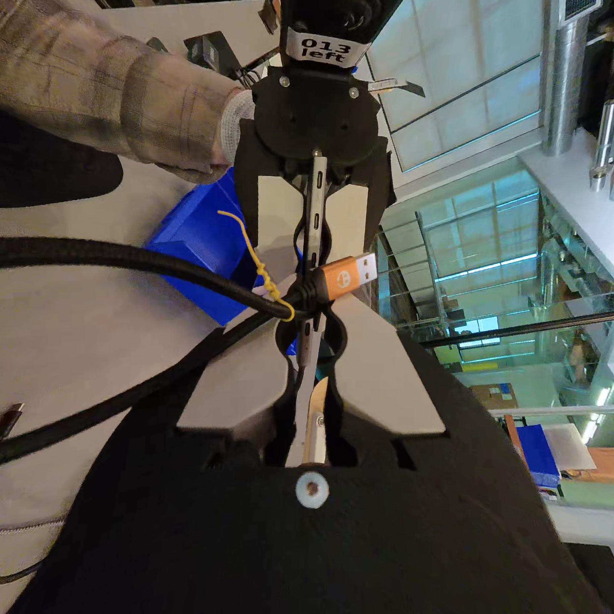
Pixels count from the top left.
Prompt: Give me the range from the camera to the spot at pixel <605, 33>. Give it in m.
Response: Approximately 2.85 m.

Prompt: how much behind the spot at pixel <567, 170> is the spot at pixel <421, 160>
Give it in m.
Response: Approximately 1.24 m.

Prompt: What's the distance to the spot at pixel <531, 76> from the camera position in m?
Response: Approximately 3.70 m.

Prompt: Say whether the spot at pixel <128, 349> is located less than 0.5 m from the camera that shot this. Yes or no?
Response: Yes.

